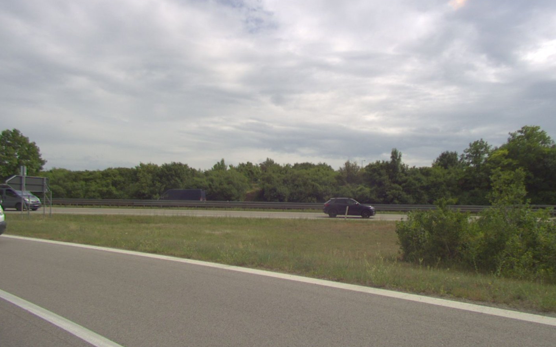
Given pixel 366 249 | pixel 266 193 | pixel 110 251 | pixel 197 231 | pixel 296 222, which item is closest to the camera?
pixel 110 251

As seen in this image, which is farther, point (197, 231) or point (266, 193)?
point (266, 193)

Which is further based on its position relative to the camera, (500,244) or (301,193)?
(301,193)

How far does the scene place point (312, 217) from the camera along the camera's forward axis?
1269 inches

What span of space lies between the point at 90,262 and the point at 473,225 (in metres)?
12.1

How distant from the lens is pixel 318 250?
16452 mm

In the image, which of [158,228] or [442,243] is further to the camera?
[158,228]

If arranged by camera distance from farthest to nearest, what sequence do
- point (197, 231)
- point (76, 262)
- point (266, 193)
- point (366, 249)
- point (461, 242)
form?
point (266, 193) > point (197, 231) > point (366, 249) > point (461, 242) > point (76, 262)

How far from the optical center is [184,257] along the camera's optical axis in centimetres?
950

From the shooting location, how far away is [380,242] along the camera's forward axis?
1998 centimetres

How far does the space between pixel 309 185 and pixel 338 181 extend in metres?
4.67

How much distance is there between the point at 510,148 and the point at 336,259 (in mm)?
54848

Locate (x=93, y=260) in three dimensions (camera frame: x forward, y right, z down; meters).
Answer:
(9.07, -4.26, 1.97)

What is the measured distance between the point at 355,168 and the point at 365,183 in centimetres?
376

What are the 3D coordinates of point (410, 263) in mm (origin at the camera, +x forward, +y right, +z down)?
(13544, 4668, 3090)

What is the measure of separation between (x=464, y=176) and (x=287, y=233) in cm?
4481

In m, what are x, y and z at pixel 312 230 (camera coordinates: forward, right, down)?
(23.27, 2.05, 3.34)

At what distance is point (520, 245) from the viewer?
1174 cm

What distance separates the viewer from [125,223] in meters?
27.0

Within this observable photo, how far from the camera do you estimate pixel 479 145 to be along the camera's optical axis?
58.1m

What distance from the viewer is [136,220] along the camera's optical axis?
27.5m

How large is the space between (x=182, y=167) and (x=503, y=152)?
4955 cm

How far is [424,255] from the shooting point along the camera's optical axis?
13.6 m
